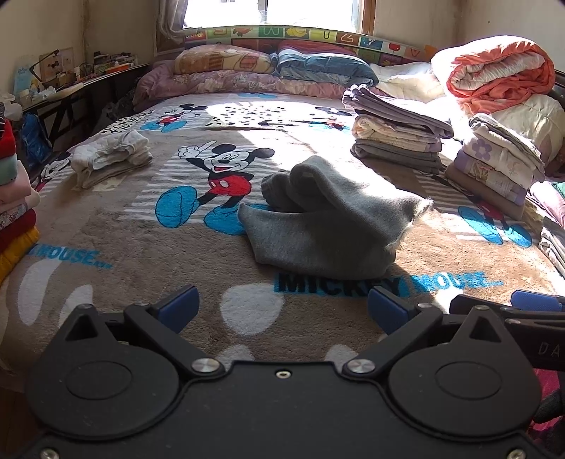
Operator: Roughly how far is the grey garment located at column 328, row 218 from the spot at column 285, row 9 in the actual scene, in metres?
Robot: 1.847 m
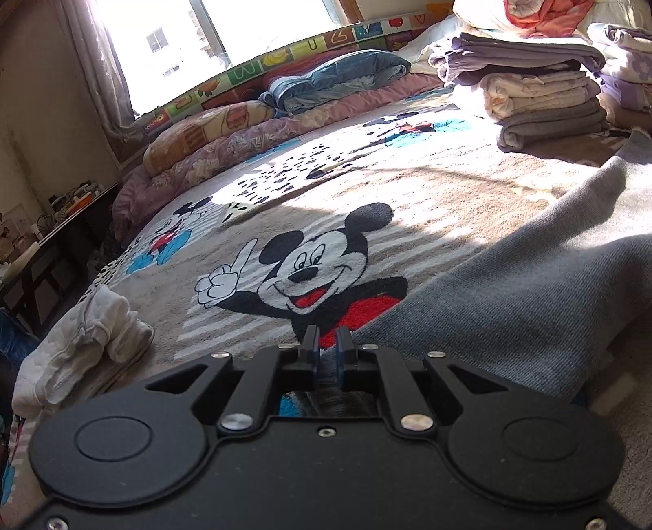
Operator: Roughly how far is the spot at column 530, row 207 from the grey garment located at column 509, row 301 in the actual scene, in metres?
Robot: 0.160 m
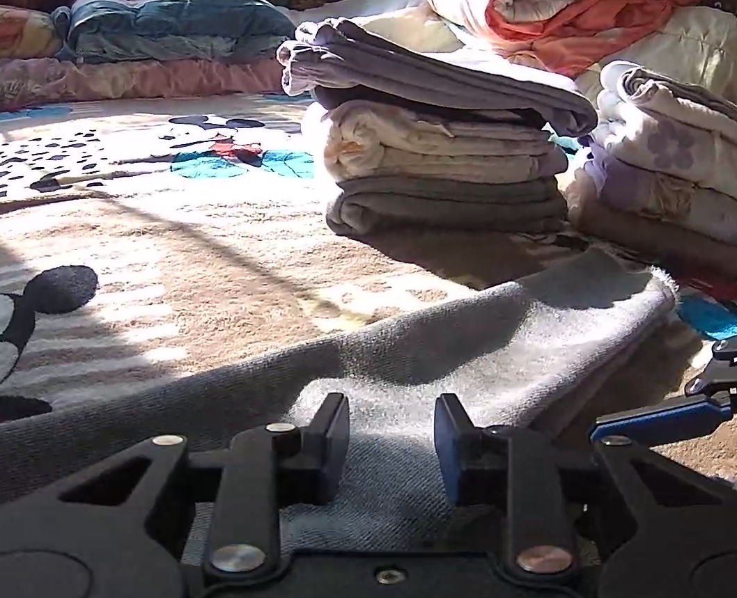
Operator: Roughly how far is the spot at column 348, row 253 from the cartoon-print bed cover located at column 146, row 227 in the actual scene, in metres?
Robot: 0.165 m
